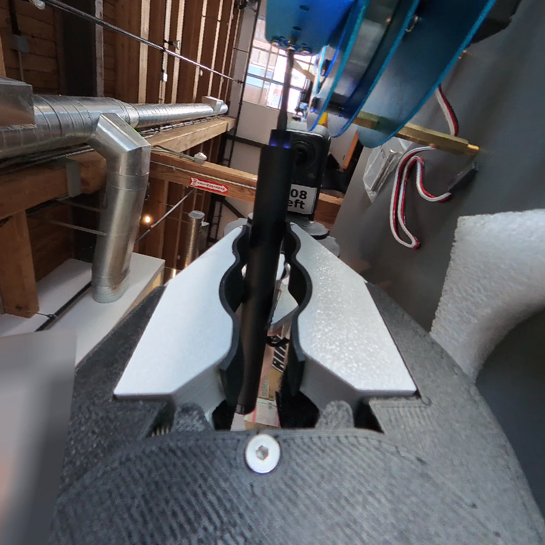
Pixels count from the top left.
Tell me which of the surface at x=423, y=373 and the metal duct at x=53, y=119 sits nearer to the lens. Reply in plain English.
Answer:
Comparing how far the surface at x=423, y=373 and the metal duct at x=53, y=119 are from the camera, the nearer is the surface at x=423, y=373.
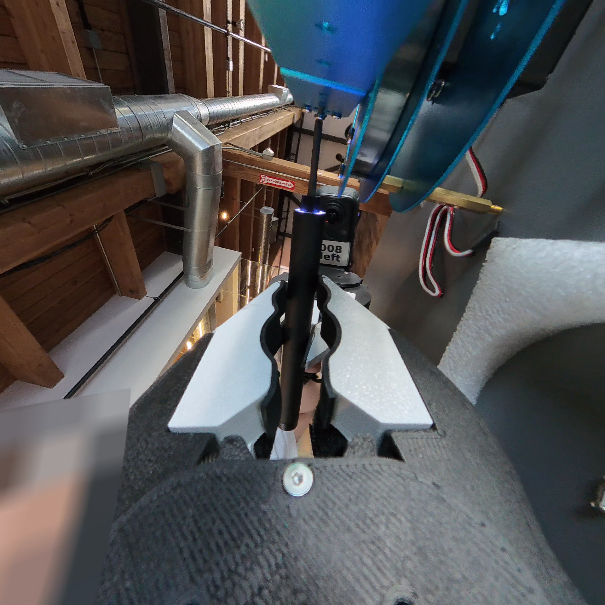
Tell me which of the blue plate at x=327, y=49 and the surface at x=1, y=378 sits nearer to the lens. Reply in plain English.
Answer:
Comparing how far the blue plate at x=327, y=49 and the surface at x=1, y=378 are from the camera, the nearer is the blue plate at x=327, y=49.
